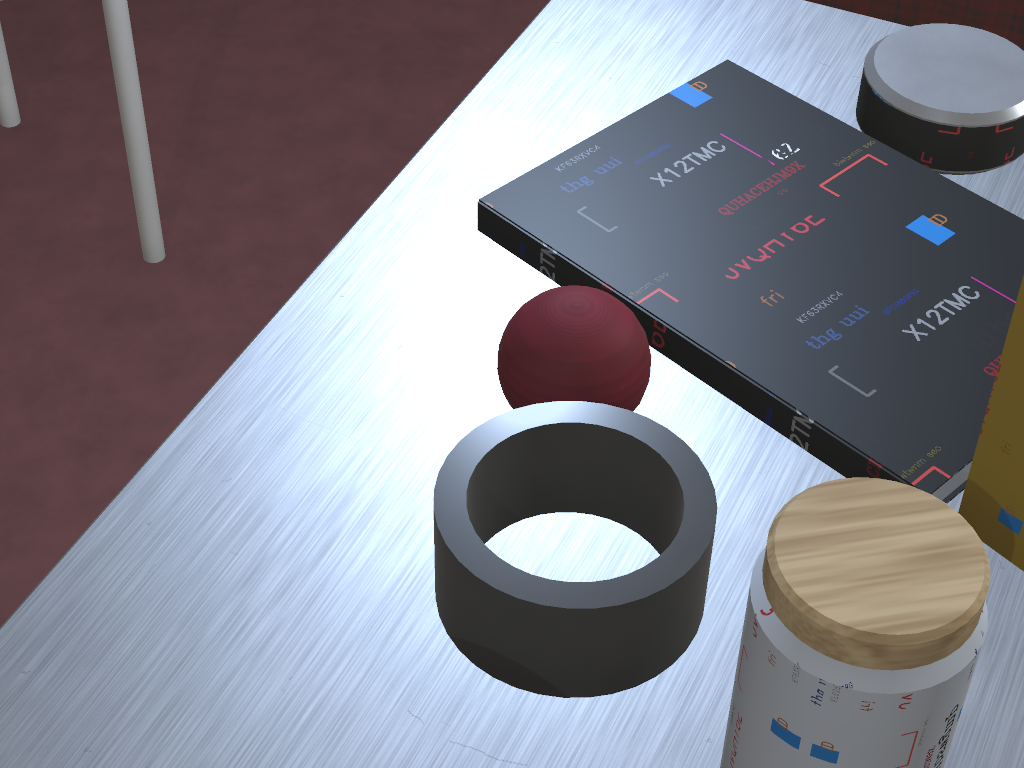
Question: So how far away from us is the ball at pixel (574, 350) in this picture?
1: 50.6 inches 2: 187.1 inches 3: 97.3 inches 4: 26.3 inches
Answer: 4

Question: Please report the distance between the lens and the can at pixel (945, 97).
1: 11.2 inches 2: 32.6 inches 3: 55.6 inches 4: 19.1 inches
Answer: 2

Question: Give me the range from the camera to the jar at pixel (858, 631).
1: 19.1 inches 2: 10.7 inches
Answer: 1

Question: What depth does the camera see the spot at pixel (826, 581) at?
1: 19.6 inches 2: 35.8 inches
Answer: 1

Question: Any idea how far the spot at pixel (437, 32) is from the ball at pixel (574, 350)?
1: 133.3 inches 2: 217.6 inches 3: 81.7 inches
Answer: 3

